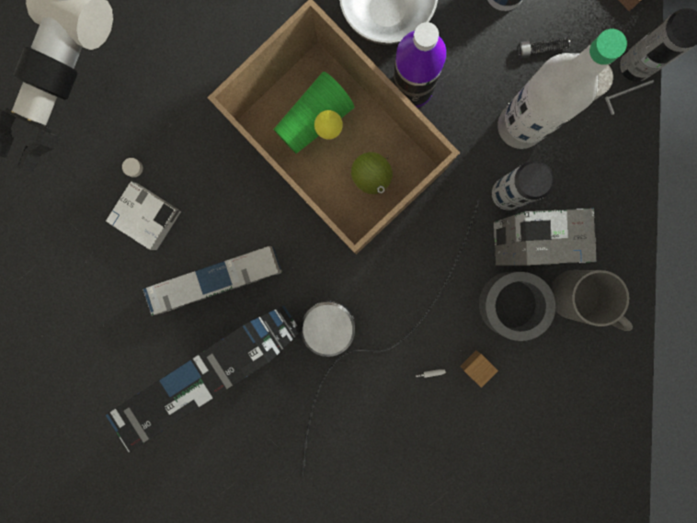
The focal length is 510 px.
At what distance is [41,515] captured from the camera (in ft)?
2.766

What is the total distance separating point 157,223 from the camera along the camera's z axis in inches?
31.98

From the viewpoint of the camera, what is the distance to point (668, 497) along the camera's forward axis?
854 mm

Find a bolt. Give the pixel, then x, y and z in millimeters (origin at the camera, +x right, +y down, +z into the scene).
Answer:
[541, 47], at (302, -336, 803)

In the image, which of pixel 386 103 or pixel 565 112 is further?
pixel 386 103

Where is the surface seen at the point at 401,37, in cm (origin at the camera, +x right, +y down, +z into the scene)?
(8.4, -35.6, 81.2)

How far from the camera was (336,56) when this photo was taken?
0.812 metres

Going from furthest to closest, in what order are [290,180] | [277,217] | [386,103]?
[277,217] > [386,103] > [290,180]

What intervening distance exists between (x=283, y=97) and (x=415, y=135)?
0.735 ft

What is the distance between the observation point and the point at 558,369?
0.816 m

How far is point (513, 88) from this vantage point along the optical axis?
82.3 cm

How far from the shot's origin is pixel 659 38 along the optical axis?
70.4 cm

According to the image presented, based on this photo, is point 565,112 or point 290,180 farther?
point 290,180

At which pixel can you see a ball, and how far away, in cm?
[328, 124], 73.7 cm

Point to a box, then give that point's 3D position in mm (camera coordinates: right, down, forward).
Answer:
(142, 216), at (-327, -72, 813)

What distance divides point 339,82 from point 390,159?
0.150 m

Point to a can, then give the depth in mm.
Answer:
[327, 328], 794 mm

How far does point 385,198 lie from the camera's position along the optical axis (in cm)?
82.5

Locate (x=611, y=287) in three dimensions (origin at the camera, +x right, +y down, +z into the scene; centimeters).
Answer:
(39.1, 3.8, 76.1)

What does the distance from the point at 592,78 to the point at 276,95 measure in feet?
1.551

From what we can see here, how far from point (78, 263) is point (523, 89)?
29.10 inches
